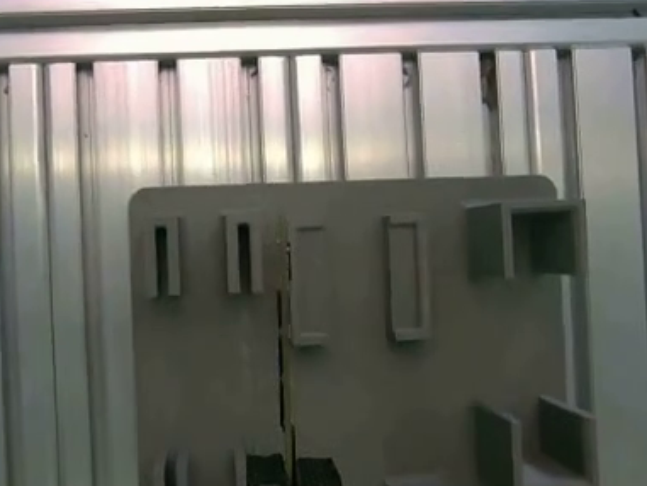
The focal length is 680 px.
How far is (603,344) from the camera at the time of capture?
35.3cm

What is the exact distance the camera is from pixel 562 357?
34.1 centimetres

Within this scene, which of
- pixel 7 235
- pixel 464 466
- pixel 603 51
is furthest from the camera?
pixel 603 51

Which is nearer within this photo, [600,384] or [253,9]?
[253,9]

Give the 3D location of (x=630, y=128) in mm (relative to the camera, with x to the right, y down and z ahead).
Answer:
(154, -58, 357)

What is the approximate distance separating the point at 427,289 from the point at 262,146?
10.3 cm

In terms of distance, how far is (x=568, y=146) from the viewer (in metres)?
0.354

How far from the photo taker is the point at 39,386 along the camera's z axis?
0.305 meters

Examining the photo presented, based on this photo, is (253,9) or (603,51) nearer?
(253,9)

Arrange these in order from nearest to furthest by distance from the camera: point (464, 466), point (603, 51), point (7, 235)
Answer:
point (7, 235)
point (464, 466)
point (603, 51)

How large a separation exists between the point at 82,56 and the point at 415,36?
0.163 meters

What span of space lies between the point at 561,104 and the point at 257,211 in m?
0.165

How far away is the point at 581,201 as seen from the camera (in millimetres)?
302

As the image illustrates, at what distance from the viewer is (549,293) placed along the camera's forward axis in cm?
34.1

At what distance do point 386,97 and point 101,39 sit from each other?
5.58 inches

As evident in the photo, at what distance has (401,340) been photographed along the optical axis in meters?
0.326

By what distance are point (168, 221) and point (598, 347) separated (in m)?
0.221

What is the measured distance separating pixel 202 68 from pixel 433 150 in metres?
0.120

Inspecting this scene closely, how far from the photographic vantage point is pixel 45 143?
30.9cm

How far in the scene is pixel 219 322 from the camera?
12.25 inches

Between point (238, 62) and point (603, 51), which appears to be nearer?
point (238, 62)

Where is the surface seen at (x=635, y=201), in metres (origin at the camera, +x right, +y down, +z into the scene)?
(0.156, -0.021, 0.357)

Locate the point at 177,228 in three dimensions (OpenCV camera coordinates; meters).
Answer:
(-0.065, -0.006, 0.296)
